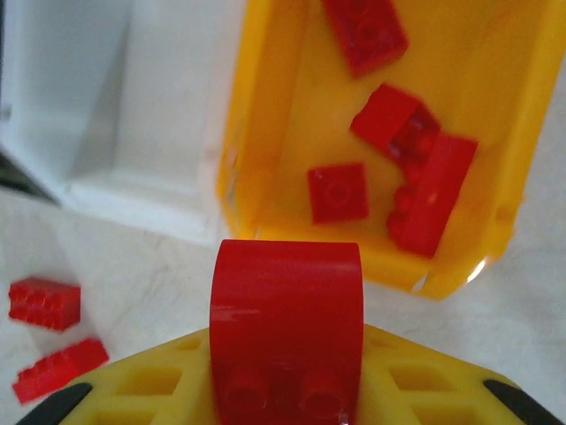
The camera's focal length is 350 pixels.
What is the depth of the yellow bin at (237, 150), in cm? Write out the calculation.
Real size ≈ 12.1 cm
Edges: (228, 103), (533, 155)
Apparent size = sqrt((533 - 228)^2 + (155 - 103)^2) = 309 px
Depth = focal length * real size / apparent size = 350 * 12.1 / 309 = 13.7 cm
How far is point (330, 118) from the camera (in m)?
0.214
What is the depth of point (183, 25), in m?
0.226
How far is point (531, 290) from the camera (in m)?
0.207
